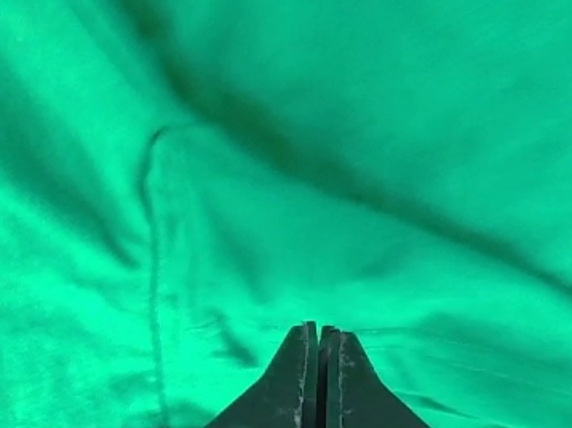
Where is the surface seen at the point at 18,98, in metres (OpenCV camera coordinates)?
(-0.058, -0.025, 0.142)

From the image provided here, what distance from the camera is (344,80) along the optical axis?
151mm

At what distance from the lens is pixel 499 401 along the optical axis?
0.181m

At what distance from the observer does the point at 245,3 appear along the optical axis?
13.9cm

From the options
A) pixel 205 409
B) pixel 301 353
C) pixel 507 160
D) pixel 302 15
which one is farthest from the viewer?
pixel 205 409

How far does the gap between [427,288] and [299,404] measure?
0.296 ft

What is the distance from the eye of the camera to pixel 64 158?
149 millimetres

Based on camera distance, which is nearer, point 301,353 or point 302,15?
point 301,353

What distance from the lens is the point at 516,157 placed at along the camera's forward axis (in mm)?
164

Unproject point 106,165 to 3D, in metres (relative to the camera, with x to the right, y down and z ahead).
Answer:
(-0.041, -0.011, 0.151)

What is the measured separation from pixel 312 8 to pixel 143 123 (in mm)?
46

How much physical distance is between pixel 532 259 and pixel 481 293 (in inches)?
0.71

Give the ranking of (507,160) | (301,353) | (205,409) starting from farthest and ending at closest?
(205,409) → (507,160) → (301,353)

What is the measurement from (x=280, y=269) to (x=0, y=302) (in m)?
0.072

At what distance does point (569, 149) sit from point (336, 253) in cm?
6.9

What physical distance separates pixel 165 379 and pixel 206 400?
0.050 ft

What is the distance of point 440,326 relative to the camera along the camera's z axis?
0.593ft

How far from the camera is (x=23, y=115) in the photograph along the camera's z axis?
0.144 metres

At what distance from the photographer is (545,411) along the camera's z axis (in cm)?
18.1

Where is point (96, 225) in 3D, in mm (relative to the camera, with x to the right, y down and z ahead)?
(-46, 3, 156)

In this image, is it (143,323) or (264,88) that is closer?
(264,88)

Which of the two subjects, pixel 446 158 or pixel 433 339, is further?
pixel 433 339

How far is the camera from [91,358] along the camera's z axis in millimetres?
179
